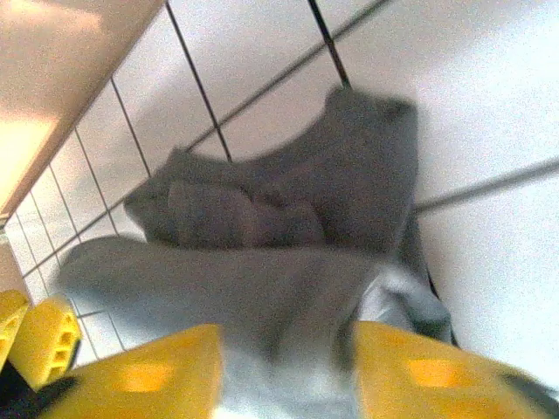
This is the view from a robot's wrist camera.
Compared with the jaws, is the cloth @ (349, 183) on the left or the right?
right
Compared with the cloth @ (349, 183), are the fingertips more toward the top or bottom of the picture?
Bottom
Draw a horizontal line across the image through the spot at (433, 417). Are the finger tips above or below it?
Above
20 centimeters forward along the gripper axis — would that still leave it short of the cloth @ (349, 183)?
No
